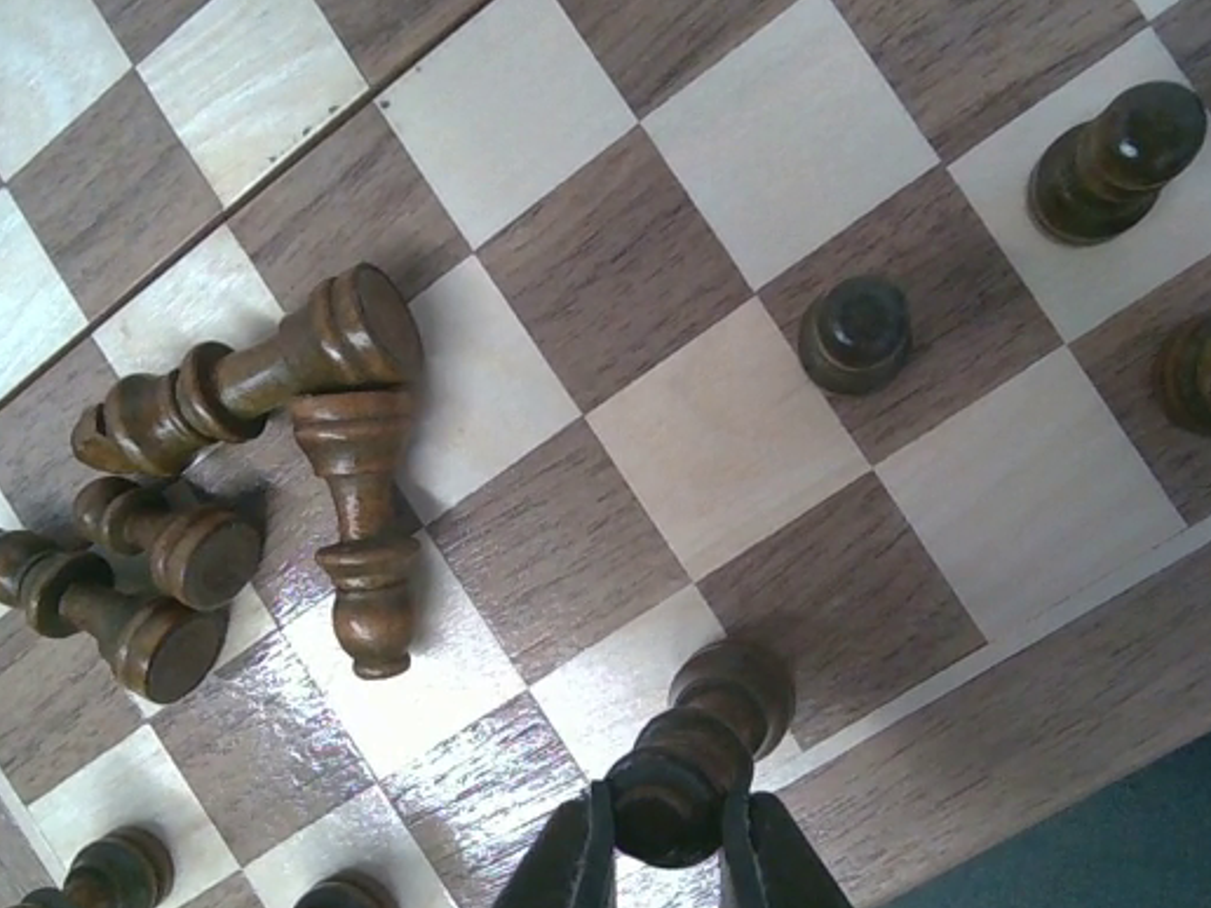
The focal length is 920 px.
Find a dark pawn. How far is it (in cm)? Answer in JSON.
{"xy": [1097, 181], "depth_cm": 10.5}
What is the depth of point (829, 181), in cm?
12.8
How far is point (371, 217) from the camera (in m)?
0.140
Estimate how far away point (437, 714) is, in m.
0.145
